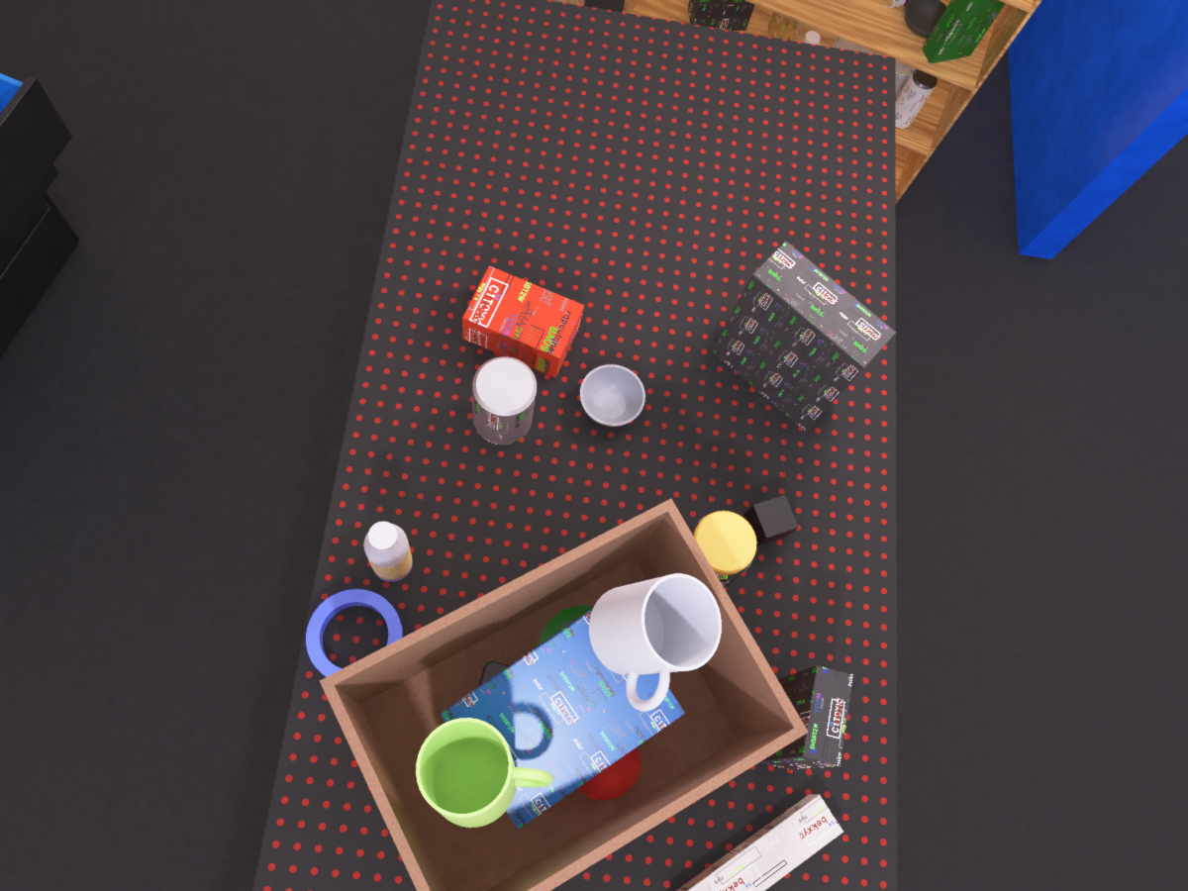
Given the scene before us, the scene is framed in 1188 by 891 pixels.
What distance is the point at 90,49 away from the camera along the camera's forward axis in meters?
2.21

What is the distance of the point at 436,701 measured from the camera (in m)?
1.12

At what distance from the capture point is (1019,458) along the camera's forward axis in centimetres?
213.2

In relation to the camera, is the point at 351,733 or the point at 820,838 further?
the point at 820,838

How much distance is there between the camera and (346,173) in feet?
7.13

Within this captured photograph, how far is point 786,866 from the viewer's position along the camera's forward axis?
107.4 centimetres

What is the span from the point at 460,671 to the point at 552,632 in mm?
150

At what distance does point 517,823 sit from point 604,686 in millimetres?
162

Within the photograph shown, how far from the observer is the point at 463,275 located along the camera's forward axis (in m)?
1.31

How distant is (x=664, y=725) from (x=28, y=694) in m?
1.32

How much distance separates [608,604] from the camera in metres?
0.97

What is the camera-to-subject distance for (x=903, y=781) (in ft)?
6.17

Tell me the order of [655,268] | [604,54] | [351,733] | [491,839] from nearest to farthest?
[351,733] < [491,839] < [655,268] < [604,54]

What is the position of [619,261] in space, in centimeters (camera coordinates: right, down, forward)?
(3.4, -24.8, 134.1)

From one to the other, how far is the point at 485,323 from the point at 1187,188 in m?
2.05

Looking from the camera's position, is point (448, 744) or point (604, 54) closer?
point (448, 744)

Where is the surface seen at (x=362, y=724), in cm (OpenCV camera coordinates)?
(-23.8, 28.7, 102.2)
